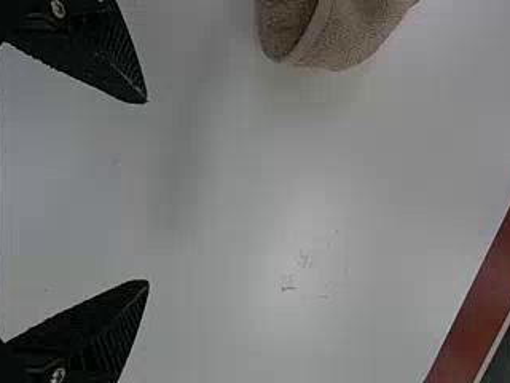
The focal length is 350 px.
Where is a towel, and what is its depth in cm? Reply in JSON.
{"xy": [321, 34], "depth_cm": 21.9}
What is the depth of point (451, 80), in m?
0.366
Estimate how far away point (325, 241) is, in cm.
34.6
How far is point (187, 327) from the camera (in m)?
0.298
